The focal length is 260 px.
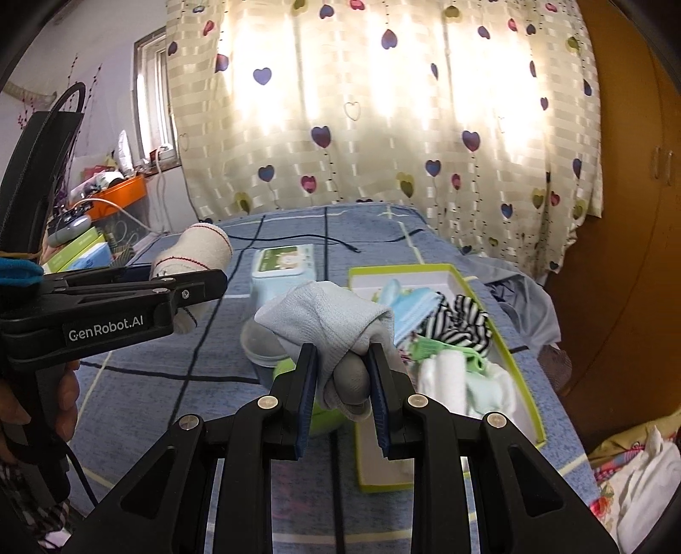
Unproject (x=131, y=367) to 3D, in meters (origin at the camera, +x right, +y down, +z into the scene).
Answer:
(-0.274, 0.108, 0.254)

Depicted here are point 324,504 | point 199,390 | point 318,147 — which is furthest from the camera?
point 318,147

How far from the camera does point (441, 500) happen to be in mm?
39

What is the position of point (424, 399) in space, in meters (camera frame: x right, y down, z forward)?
(0.027, 0.036, 0.075)

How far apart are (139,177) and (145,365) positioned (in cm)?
69.5

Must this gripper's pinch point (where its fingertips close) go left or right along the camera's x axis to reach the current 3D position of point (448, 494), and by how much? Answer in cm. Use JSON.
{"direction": "right", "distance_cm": 2.3}

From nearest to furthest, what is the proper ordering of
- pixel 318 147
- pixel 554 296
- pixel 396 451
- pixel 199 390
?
pixel 396 451, pixel 199 390, pixel 318 147, pixel 554 296

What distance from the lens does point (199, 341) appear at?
0.978 feet

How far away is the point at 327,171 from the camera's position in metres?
0.67

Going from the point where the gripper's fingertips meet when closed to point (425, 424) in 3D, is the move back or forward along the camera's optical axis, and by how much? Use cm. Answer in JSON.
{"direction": "back", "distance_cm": 6.5}

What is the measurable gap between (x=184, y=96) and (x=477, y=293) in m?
0.77

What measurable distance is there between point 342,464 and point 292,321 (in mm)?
144

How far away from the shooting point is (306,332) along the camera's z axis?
109 mm

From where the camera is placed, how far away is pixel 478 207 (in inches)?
28.31

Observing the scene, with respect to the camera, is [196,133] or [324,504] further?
[196,133]

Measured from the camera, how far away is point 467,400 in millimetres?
175

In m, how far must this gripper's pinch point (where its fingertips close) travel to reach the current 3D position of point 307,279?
0.18

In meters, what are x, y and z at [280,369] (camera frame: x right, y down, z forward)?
(-0.044, 0.064, 0.190)

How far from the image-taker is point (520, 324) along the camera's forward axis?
1.907ft

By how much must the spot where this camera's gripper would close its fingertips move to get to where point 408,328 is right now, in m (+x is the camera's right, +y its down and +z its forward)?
(0.058, -0.001, 0.086)

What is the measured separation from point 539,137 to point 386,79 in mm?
493

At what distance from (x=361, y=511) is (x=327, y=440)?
71mm

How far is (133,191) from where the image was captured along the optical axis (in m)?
0.59

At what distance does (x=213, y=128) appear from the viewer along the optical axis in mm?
526

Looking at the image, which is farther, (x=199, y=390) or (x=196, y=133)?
(x=196, y=133)

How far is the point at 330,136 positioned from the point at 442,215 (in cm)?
38.5

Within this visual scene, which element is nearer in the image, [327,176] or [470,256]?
[327,176]
